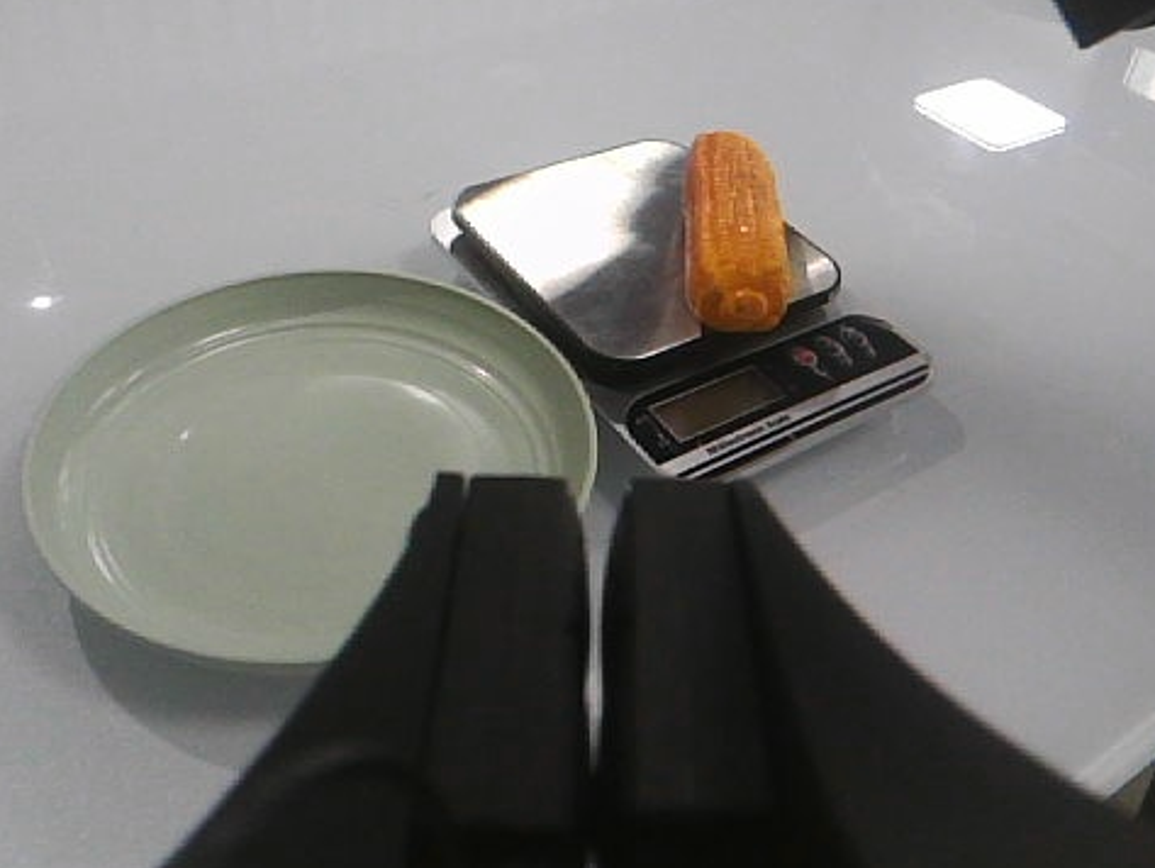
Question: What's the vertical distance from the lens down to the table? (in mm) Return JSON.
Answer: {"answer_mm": 336}

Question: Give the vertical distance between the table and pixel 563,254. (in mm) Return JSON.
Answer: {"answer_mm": 39}

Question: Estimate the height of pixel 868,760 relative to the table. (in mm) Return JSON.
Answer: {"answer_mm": 274}

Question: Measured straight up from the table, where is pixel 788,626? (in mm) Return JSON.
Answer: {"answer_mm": 268}

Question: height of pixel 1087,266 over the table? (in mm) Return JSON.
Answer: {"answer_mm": 0}

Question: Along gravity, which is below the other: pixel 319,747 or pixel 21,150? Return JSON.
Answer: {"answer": "pixel 21,150"}

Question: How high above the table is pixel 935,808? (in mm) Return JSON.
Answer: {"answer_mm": 276}

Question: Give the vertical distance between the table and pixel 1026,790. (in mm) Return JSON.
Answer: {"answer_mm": 276}

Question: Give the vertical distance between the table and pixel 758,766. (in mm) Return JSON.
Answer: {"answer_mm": 265}

